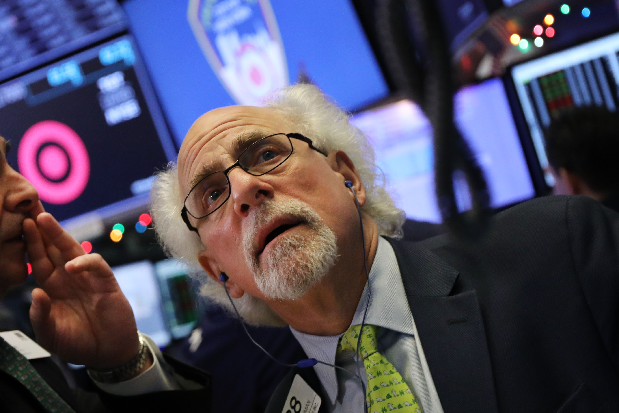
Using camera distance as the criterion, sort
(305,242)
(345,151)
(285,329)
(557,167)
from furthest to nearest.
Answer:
(557,167) > (285,329) > (345,151) > (305,242)

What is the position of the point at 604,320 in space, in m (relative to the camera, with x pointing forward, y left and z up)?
(1.36, -0.50, -0.19)

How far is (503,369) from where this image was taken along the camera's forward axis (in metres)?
1.39

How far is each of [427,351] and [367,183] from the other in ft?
1.81

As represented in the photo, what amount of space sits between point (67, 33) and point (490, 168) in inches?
70.0

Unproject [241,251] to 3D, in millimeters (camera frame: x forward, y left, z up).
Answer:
(1613, 144, -96)

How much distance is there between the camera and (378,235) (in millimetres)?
1720

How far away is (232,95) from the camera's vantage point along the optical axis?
290 cm

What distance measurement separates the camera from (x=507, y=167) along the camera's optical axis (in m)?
2.73

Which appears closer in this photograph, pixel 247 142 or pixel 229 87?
pixel 247 142

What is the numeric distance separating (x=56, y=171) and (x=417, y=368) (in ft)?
7.30

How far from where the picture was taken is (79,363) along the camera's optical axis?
1.57 meters

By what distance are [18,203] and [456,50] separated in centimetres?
170

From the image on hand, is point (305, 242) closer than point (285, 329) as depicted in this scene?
Yes

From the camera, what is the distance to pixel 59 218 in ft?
10.5

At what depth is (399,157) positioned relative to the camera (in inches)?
116

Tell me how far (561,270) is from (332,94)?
148 cm

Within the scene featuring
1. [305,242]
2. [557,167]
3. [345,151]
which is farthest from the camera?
[557,167]

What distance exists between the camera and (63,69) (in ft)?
10.4

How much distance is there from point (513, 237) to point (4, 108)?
2.46 meters

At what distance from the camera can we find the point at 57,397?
1.44 metres

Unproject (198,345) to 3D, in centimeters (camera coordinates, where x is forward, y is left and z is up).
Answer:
(258, 38, -47)

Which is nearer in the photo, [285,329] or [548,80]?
[285,329]
